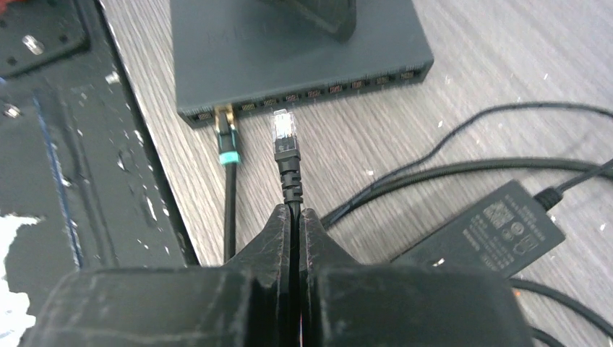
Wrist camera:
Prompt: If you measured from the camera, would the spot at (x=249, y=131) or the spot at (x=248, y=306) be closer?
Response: the spot at (x=248, y=306)

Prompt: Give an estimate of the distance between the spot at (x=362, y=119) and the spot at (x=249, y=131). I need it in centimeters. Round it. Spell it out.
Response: seven centimetres

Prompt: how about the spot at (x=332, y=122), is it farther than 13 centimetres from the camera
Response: yes

